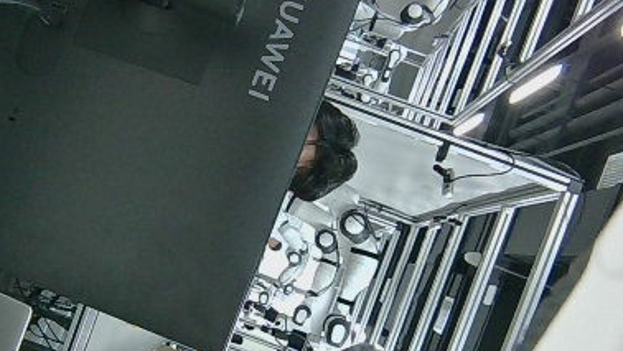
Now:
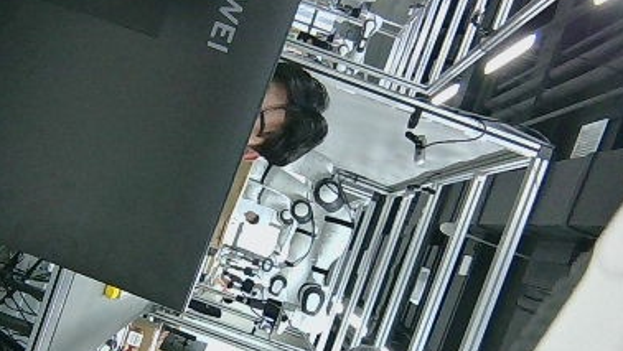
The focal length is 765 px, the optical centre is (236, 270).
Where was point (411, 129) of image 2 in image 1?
[438, 162]
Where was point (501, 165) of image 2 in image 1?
[530, 198]
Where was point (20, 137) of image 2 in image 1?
[62, 182]
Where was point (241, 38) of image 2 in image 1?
[282, 86]
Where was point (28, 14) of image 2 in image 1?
[72, 61]
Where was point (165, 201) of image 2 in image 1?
[205, 247]
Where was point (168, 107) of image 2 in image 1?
[209, 154]
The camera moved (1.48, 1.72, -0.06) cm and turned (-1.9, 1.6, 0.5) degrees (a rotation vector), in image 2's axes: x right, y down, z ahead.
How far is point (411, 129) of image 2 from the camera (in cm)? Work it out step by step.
Same point in image 1: (438, 162)
Lens distortion: small
Corrected for the turn = (438, 162) rotated by (1.9, -1.6, -0.5) degrees = (415, 135)
Parallax in y = 135 − 129 = 6 px, too small to triangulate
Depth by eye ≈ 220.0 cm
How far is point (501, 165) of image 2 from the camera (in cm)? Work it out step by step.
Same point in image 1: (530, 198)
Lens distortion: small
Corrected for the turn = (530, 198) rotated by (1.9, -1.6, -0.5) degrees = (506, 171)
Parallax in y = 171 − 165 = 6 px, too small to triangulate
Depth by eye ≈ 246.0 cm
